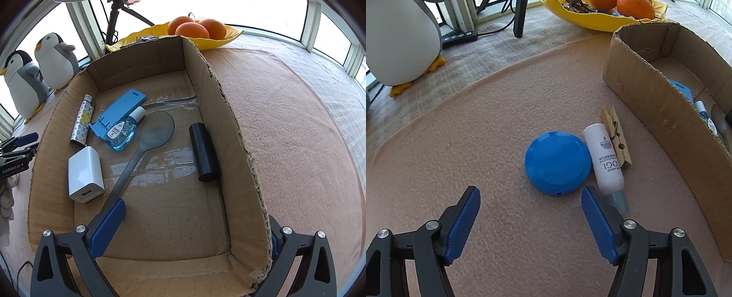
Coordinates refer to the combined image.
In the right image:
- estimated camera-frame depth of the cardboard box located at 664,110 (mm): 120
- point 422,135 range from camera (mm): 157
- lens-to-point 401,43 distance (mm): 142
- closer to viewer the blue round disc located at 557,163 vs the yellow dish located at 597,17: blue round disc
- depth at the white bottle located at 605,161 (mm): 124
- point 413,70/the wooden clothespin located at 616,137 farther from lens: point 413,70
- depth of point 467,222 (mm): 87
